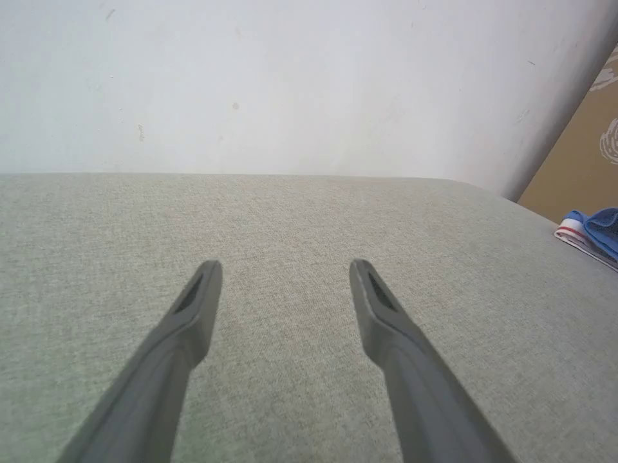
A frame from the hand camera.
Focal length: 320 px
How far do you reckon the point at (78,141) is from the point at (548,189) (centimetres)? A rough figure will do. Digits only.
110
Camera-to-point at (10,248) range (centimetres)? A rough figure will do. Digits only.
15
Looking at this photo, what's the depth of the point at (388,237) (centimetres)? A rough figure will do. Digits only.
26
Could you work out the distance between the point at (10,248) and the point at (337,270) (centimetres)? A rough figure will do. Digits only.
18
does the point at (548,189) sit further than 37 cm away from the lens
Yes.
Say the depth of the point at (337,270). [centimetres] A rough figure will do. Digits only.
20
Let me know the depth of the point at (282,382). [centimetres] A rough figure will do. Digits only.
13
